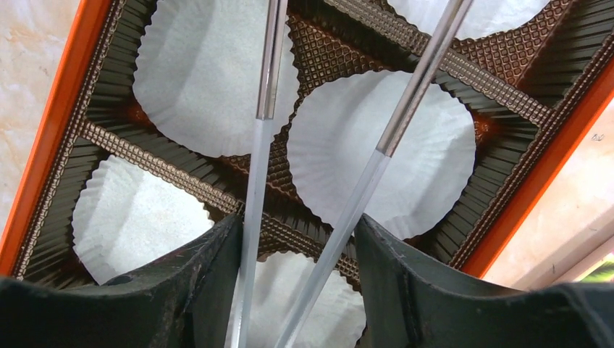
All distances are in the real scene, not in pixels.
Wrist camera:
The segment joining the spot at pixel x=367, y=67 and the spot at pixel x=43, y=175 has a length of 7 in.
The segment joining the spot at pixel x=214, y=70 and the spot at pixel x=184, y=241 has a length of 4 in.
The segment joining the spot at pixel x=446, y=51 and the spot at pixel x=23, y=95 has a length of 9 in.
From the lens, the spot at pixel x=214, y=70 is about 7 in away.
